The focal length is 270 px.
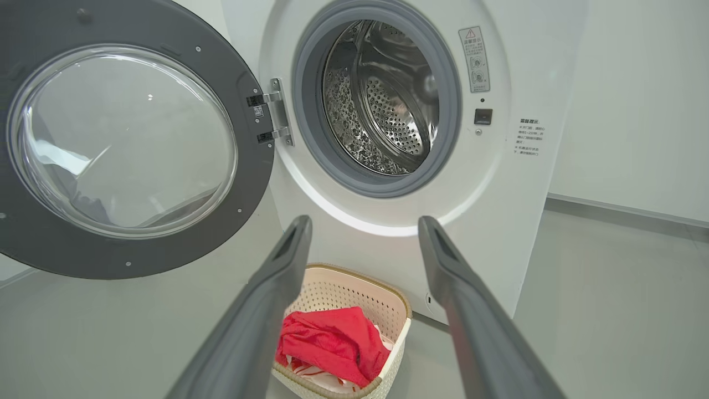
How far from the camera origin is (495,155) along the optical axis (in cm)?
36.4

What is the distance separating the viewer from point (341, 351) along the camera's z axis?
0.48 m

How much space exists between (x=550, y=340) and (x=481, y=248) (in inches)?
12.27

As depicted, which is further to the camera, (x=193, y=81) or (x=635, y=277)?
(x=635, y=277)

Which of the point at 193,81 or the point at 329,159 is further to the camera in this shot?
the point at 329,159

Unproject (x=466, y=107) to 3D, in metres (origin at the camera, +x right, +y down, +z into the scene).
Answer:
(0.157, -0.150, 0.365)

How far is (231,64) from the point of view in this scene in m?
0.46

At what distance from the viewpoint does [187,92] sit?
0.41m

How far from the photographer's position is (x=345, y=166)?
57.6cm

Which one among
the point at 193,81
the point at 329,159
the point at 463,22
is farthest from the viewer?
the point at 329,159

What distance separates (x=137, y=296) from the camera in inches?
31.00

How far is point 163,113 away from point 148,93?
3.1 cm

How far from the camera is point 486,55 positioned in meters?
0.33

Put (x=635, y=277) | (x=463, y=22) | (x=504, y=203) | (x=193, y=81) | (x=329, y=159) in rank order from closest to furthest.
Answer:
(x=463, y=22) → (x=504, y=203) → (x=193, y=81) → (x=329, y=159) → (x=635, y=277)

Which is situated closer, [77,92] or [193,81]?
[77,92]

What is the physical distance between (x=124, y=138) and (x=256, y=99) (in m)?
0.22

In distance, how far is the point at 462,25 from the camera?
0.33 m

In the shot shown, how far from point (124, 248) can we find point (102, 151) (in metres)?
0.16

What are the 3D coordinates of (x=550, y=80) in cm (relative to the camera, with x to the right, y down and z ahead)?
(22.2, -15.2, 29.1)

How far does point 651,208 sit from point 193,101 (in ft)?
3.83

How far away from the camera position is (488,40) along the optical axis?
0.32m

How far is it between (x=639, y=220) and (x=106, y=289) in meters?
1.71

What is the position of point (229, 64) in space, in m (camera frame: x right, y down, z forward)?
(-0.206, -0.262, 0.459)
